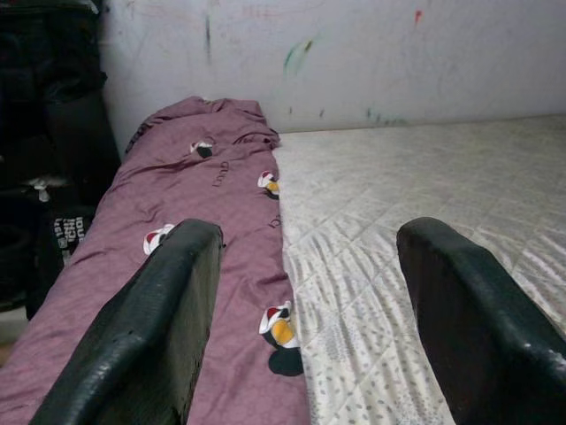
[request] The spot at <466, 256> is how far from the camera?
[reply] approximately 7.4cm
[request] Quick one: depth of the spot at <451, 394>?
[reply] approximately 7.6cm
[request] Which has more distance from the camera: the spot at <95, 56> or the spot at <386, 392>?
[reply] the spot at <95, 56>
